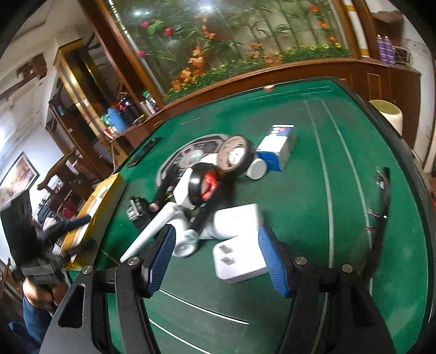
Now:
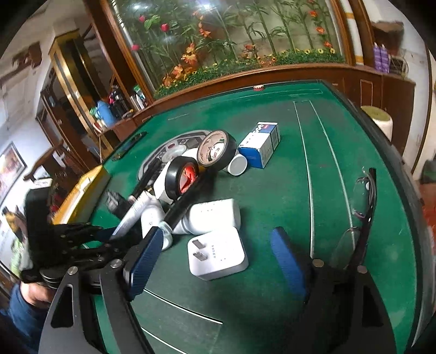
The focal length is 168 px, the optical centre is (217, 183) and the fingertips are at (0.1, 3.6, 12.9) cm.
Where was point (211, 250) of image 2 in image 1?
[237, 254]
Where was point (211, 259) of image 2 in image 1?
[237, 263]
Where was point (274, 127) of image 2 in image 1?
[290, 130]
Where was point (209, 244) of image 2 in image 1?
[235, 248]
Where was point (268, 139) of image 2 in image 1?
[285, 142]
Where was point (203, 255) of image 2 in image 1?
[230, 259]
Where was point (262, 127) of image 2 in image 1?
[279, 130]
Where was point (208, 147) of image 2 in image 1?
[227, 152]
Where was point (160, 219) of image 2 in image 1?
[186, 226]
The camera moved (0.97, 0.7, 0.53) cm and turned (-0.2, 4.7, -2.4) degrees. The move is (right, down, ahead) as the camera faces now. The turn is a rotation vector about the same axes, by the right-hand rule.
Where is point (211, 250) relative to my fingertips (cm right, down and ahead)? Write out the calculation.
Same point in image 1: (237, 254)
Lens distortion: too large to triangulate
Estimated depth ≈ 13.8 cm
Right of the camera ≈ -0.5 cm
Down from the camera ≈ 5.8 cm
From the fingertips = (right, down, depth) - fingertips = (-0.5, 5.8, 13.8) - (0.1, 3.6, 12.9) = (-0.6, 2.2, 0.9) cm
Between the fingers? no
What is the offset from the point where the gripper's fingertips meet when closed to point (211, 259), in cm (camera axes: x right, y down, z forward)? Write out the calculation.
Same point in image 1: (237, 263)
Lens distortion: too large to triangulate
Estimated depth ≈ 13.3 cm
Right of the camera ≈ -0.5 cm
Down from the camera ≈ 6.5 cm
From the fingertips = (right, down, depth) - fingertips = (-0.5, 6.5, 13.3) - (0.1, 3.6, 12.9) = (-0.6, 2.9, 0.4) cm
Between the fingers? no
